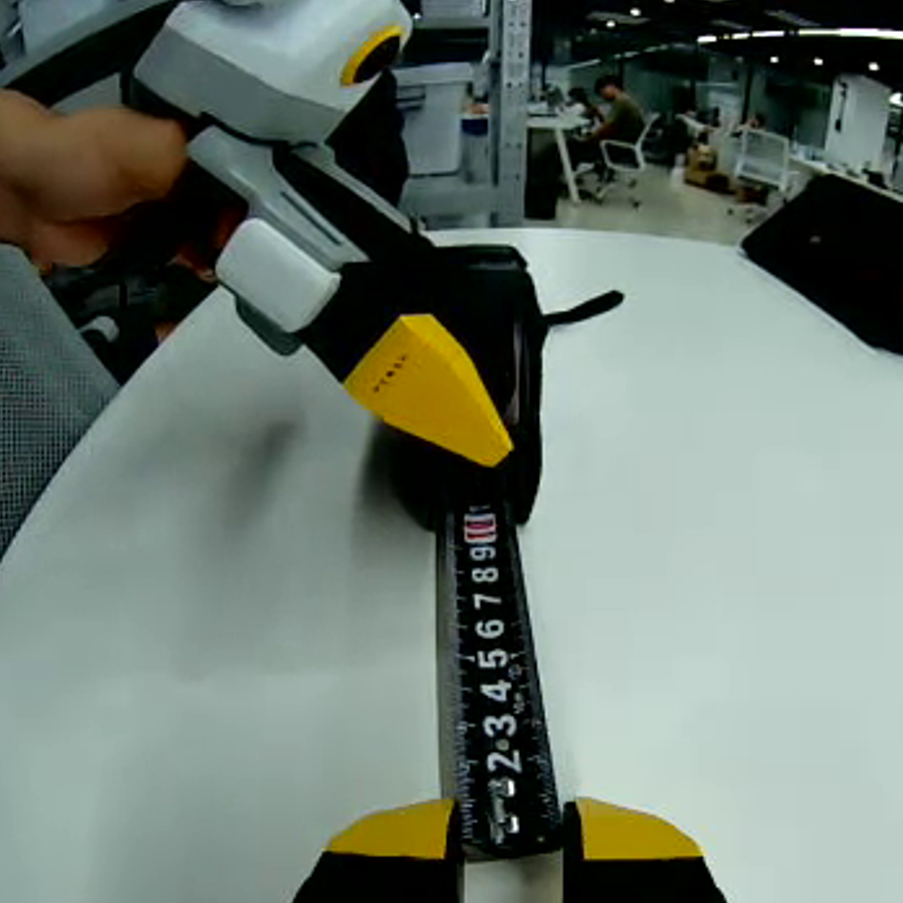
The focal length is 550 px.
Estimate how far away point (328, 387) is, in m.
0.270
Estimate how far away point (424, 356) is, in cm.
14.3
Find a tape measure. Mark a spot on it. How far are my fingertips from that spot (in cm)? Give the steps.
Where the fingertips would meet: pixel (533, 783), depth: about 12.5 cm
Tape measure: pixel (499, 766), depth: about 11.6 cm
Ahead = object depth - fingertip depth = 11.6 - 12.5 = -0.9 cm
Right of the fingertips: about -0.8 cm
Down from the fingertips: about -0.9 cm
Distance = sqrt(ahead^2 + right^2 + down^2) = sqrt((-0.9)^2 + (-0.8)^2 + (-0.9)^2) = 1.5 cm
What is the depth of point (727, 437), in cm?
24.8
